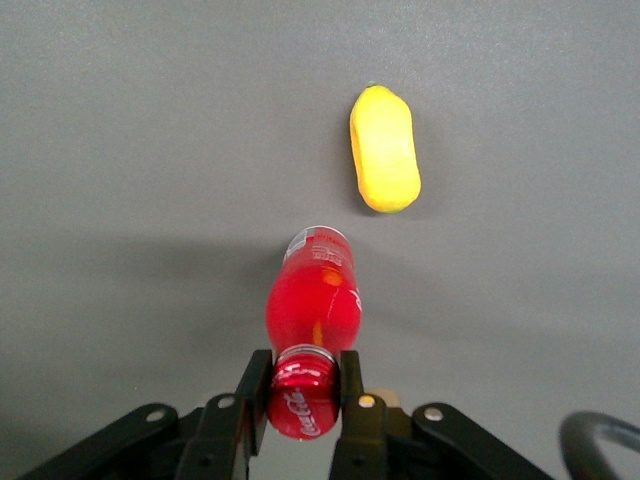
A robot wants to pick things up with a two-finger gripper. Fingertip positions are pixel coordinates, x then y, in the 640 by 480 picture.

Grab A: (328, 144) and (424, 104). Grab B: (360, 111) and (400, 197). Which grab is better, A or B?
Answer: A

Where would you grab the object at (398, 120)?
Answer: [[338, 159], [421, 142]]

